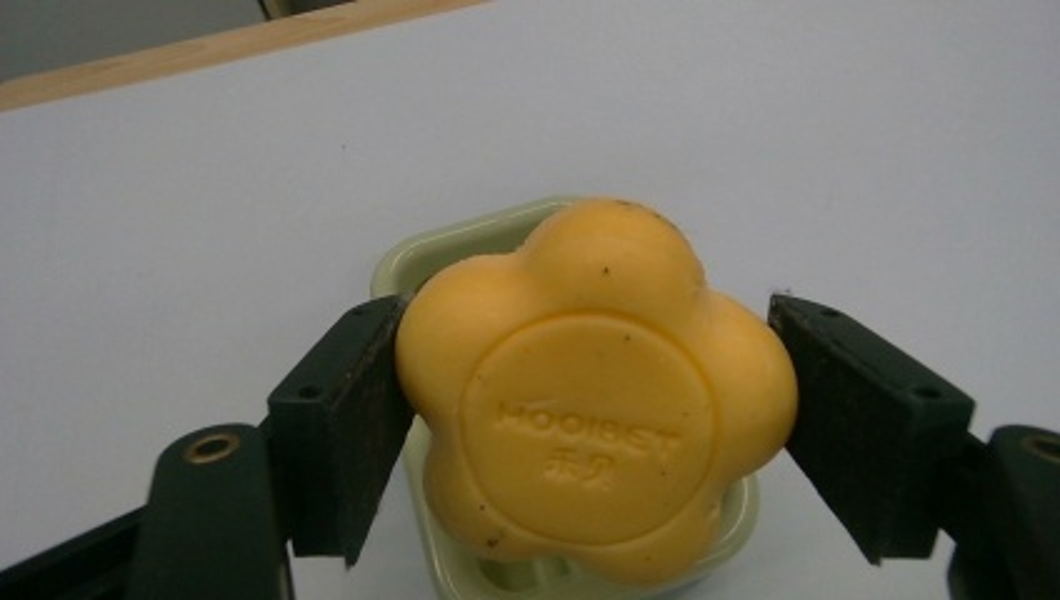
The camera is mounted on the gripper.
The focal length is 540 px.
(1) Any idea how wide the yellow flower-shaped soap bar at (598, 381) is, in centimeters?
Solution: 5.1 cm
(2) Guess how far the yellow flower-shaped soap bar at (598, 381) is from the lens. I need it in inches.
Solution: 2.9 in
